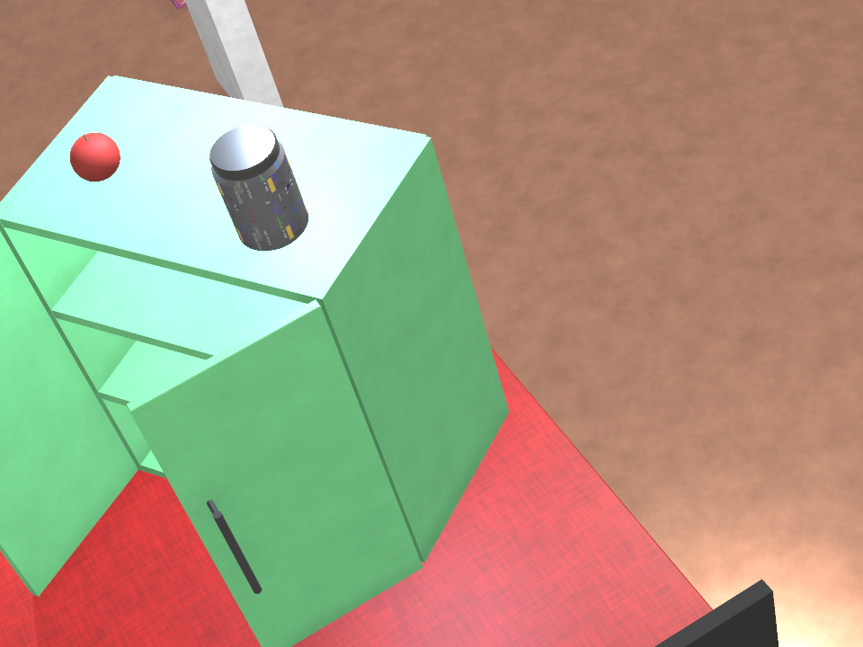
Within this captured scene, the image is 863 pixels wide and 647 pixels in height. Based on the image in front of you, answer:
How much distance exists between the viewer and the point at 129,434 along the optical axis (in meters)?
2.349

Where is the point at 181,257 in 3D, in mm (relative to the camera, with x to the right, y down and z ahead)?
(-291, -77, 1896)

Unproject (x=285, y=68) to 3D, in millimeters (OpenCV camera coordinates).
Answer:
(-356, -621, 3978)

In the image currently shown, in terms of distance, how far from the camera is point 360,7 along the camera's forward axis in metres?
4.078

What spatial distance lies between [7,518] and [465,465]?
62.0 centimetres

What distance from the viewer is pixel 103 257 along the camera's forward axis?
86.06 inches

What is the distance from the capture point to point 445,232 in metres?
2.029

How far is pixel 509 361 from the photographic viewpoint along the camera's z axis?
3.207 metres

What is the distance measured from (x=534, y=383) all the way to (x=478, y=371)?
961 millimetres

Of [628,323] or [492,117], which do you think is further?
[492,117]

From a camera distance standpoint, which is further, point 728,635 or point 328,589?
point 328,589

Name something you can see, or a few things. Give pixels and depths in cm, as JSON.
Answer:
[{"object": "jar", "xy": [258, 188], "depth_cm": 179.3}]

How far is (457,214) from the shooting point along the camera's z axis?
3513 mm

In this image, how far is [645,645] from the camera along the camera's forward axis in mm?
2037

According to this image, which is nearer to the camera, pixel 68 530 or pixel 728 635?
pixel 728 635

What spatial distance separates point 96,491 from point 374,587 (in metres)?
0.454

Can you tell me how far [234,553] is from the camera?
192.1cm

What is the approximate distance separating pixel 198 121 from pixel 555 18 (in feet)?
6.492
